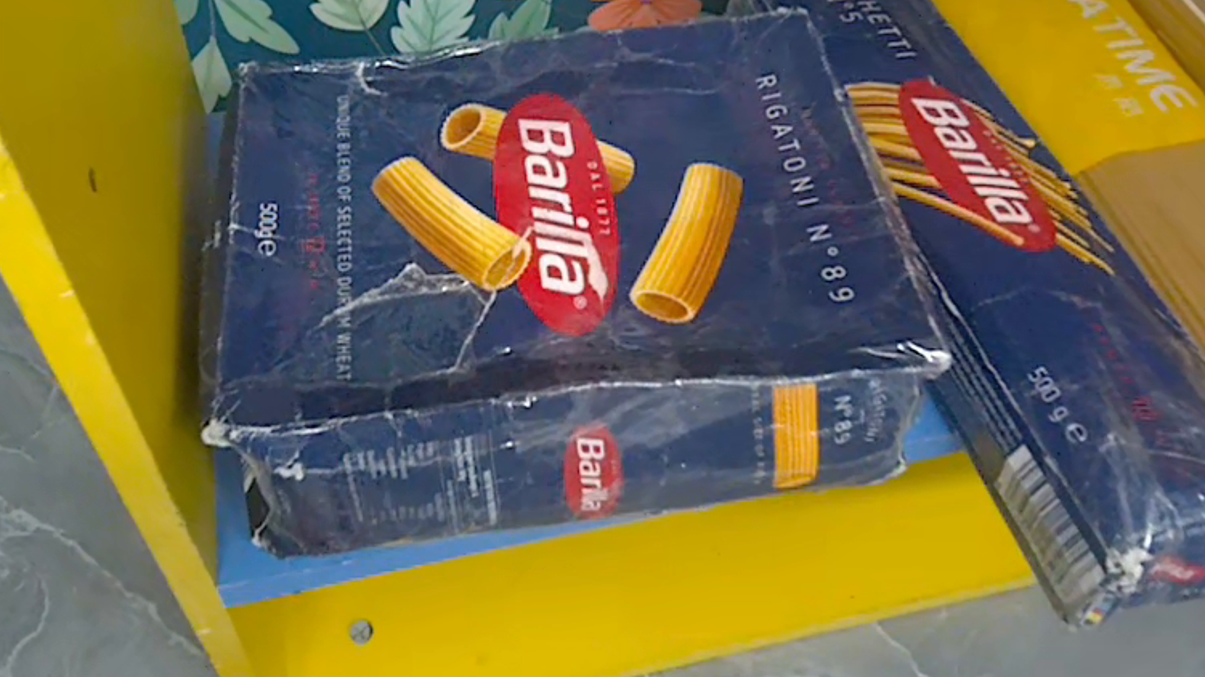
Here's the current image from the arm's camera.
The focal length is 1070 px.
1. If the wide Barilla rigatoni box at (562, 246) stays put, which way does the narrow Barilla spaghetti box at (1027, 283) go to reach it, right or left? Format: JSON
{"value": "left"}
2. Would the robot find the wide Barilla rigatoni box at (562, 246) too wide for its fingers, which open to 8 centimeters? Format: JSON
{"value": true}
